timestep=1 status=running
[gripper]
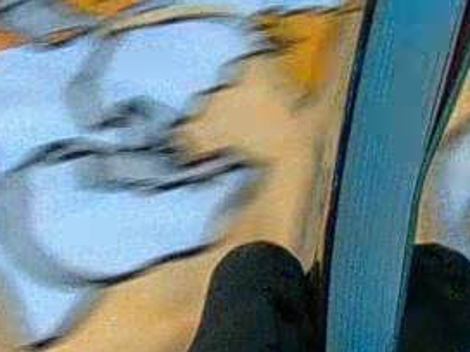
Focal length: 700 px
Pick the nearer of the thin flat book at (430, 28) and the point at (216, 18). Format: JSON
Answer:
{"value": "thin flat book at (430, 28)"}
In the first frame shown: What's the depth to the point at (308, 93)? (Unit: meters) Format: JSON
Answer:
{"value_m": 0.385}
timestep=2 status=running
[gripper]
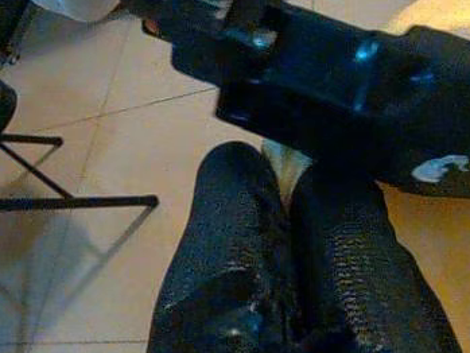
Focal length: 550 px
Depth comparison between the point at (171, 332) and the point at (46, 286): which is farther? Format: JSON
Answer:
{"value": "point at (46, 286)"}
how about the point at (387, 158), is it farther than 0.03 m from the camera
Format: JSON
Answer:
{"value": true}
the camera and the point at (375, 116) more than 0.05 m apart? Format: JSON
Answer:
{"value": true}
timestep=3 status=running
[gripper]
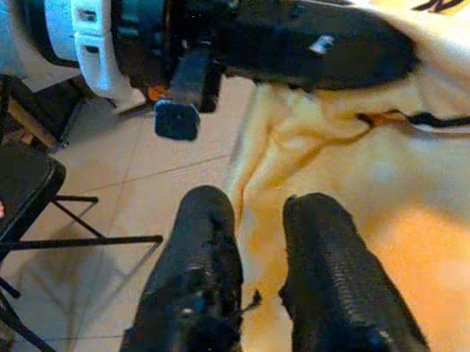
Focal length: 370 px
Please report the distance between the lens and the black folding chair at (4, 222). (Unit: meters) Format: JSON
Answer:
{"value_m": 0.817}
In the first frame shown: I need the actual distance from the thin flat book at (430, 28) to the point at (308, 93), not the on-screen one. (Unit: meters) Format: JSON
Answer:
{"value_m": 0.325}
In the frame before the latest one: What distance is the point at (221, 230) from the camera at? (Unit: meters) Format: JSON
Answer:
{"value_m": 0.069}
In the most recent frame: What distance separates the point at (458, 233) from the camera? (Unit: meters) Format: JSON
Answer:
{"value_m": 0.141}
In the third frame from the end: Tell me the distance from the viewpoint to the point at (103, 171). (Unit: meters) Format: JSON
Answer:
{"value_m": 0.352}
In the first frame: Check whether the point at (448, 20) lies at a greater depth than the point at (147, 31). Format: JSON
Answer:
{"value": false}
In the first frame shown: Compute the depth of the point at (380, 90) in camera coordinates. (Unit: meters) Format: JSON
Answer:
{"value_m": 0.063}
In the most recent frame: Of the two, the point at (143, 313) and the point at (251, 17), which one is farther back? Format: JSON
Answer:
{"value": "point at (251, 17)"}
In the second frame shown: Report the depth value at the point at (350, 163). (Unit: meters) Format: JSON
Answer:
{"value_m": 0.084}
